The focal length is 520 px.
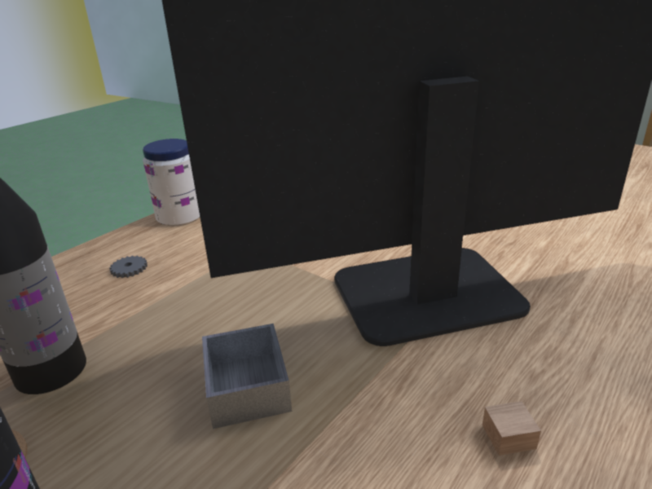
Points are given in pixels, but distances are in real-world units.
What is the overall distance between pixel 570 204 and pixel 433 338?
0.260 meters

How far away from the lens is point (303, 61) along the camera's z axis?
505mm

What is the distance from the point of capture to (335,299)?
687 mm

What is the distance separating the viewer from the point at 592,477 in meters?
0.444

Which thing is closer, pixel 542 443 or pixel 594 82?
pixel 542 443

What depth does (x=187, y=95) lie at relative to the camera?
49.2 cm

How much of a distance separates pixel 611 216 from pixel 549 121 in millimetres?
347

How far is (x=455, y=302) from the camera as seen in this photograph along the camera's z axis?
0.654m

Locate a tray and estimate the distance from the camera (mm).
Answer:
(243, 368), 574 mm

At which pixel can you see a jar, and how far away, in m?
(170, 182), 0.850 m

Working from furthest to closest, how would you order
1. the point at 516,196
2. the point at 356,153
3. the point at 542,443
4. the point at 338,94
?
the point at 516,196 → the point at 356,153 → the point at 338,94 → the point at 542,443

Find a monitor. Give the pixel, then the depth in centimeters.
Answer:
(394, 137), 56.7 centimeters

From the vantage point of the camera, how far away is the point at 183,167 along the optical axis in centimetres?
85.1

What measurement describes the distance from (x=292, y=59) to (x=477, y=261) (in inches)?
15.70

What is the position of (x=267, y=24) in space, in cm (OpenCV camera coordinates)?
(-5.4, -20.4, 48.1)

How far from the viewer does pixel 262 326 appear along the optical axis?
0.576 metres

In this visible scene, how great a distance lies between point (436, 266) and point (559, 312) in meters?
0.167

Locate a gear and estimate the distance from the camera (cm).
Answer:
[128, 266], 76.8 cm

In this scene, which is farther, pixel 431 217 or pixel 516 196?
pixel 516 196

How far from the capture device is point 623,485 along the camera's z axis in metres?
0.437

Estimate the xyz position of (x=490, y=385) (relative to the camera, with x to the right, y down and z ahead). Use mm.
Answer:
(172, 148, 542)
